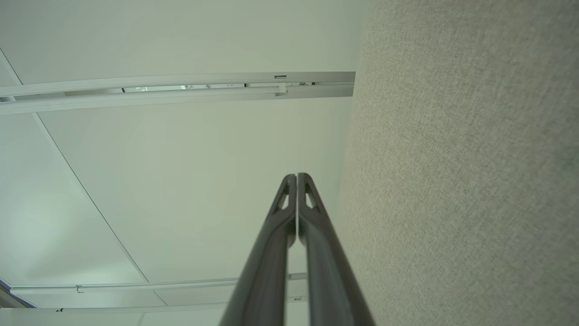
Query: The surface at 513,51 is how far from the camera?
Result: 11.5 cm
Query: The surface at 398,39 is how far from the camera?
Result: 22.9 cm
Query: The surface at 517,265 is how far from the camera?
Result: 11.9 cm
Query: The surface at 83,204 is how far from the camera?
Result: 86.1 cm
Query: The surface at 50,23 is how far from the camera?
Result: 55.0 cm
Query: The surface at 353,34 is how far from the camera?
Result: 60.8 cm
